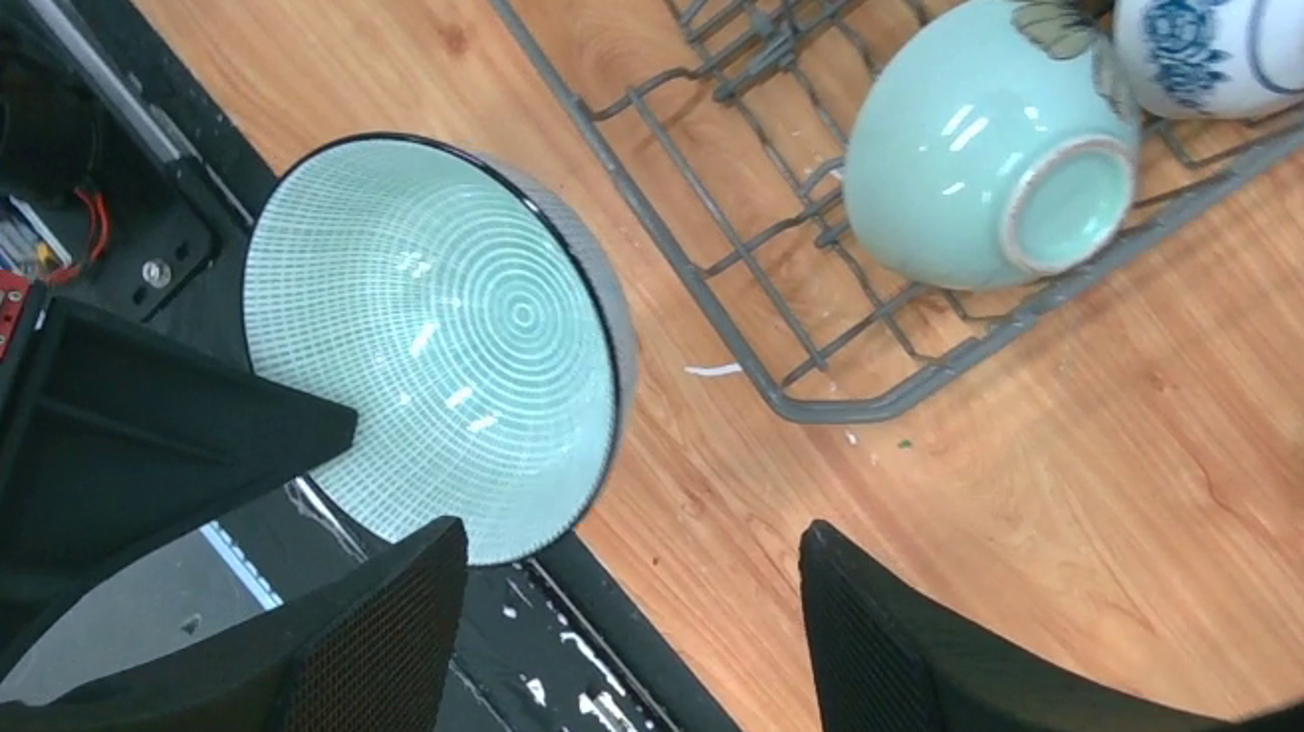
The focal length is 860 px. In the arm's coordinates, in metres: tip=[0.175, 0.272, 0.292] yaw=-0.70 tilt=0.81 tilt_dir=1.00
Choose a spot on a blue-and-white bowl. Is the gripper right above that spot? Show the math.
Blue-and-white bowl: at (1267, 12)
Going straight down, the gripper lands at: (729, 429)
Error right in the picture: about 0.191 m
Error up in the picture: about 0.152 m
Picture right, in the arm's axes = (cos(yaw), sin(yaw)) = (cos(-0.70), sin(-0.70)) = (0.765, -0.644)
Picture up, in the arm's axes = (-sin(yaw), cos(yaw)) = (0.644, 0.765)
Move = error right * picture right + error up * picture up = 0.191 * (0.765, -0.644) + 0.152 * (0.644, 0.765) = (0.244, -0.007) m
Goal = tip + move = (0.175, 0.272) + (0.244, -0.007) = (0.419, 0.265) m
Distance to move = sqrt(0.244^2 + (-0.007)^2) = 0.244 m
Lined up (within 0.02 m)? 0.244 >= 0.02, so no
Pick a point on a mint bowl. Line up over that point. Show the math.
Mint bowl: at (981, 141)
Going straight down, the gripper lands at: (729, 429)
Error right in the picture: about 0.094 m
Error up in the picture: about 0.108 m
Picture right, in the arm's axes = (cos(yaw), sin(yaw)) = (cos(-0.70), sin(-0.70)) = (0.765, -0.644)
Picture up, in the arm's axes = (-sin(yaw), cos(yaw)) = (0.644, 0.765)
Move = error right * picture right + error up * picture up = 0.094 * (0.765, -0.644) + 0.108 * (0.644, 0.765) = (0.141, 0.022) m
Goal = tip + move = (0.175, 0.272) + (0.141, 0.022) = (0.316, 0.294) m
Distance to move = sqrt(0.141^2 + 0.022^2) = 0.143 m
Lined up before the move (within 0.02 m)? 0.143 >= 0.02, so no
